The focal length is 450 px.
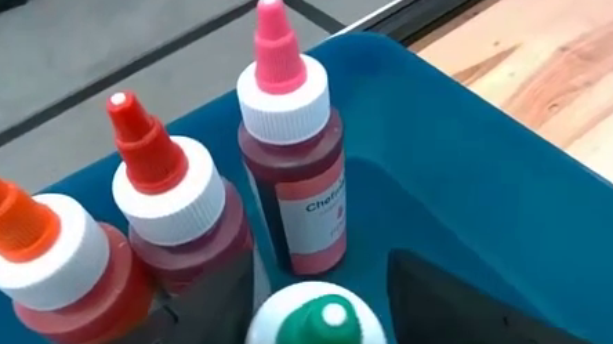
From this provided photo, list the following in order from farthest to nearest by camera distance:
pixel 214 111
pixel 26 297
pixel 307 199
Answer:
pixel 214 111, pixel 307 199, pixel 26 297

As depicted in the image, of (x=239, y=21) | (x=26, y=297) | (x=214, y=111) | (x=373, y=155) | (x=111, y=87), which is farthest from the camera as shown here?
(x=239, y=21)

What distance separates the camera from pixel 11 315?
0.469 feet

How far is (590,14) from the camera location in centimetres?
29.8

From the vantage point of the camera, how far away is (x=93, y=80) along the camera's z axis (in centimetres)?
169.1

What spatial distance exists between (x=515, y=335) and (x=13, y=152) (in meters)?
1.766

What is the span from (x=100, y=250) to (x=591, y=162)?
0.224 metres

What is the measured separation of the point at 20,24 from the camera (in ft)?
6.598

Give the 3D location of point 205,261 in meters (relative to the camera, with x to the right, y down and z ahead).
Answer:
(-0.026, 0.023, 0.112)

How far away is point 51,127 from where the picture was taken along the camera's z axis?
1.549m

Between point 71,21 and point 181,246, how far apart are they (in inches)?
88.51

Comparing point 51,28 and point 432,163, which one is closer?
point 432,163

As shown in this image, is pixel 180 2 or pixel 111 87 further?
pixel 180 2

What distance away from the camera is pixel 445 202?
0.200m

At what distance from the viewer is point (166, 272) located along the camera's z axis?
0.114 meters

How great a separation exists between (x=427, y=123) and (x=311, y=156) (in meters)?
0.071

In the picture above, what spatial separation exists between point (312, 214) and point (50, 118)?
172.0cm

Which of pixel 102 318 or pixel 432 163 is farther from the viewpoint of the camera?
pixel 432 163

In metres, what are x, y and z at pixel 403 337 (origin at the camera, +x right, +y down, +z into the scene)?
(0.020, 0.034, 0.092)

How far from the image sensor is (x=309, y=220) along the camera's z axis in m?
0.158

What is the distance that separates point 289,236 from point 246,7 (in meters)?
1.899

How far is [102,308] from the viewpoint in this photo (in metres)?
0.108

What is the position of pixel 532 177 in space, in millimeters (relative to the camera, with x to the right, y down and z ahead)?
(76, 2, 155)
